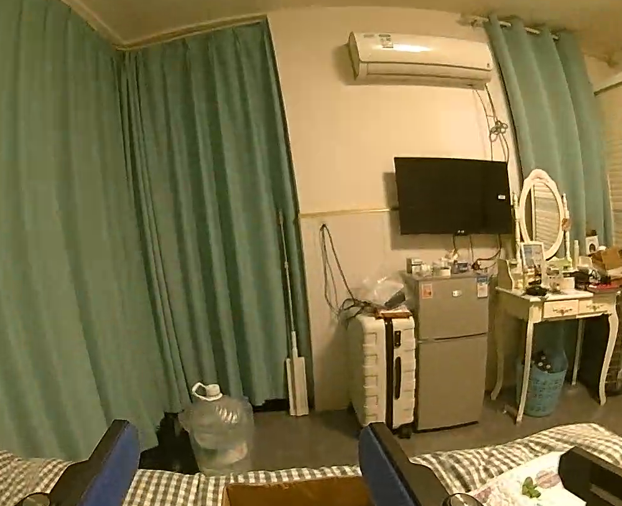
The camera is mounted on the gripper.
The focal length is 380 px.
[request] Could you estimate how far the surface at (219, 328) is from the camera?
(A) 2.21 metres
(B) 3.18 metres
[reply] A
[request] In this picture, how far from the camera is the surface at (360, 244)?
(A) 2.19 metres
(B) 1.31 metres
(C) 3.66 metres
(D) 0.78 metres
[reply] A
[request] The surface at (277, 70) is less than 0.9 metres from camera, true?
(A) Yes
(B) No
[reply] B
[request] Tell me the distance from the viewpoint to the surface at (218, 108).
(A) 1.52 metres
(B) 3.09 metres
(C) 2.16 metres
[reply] C
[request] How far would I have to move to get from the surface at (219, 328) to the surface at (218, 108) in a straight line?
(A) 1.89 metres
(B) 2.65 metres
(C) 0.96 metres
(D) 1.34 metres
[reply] D
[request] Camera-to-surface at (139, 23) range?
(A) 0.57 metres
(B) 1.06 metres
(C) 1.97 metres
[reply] C
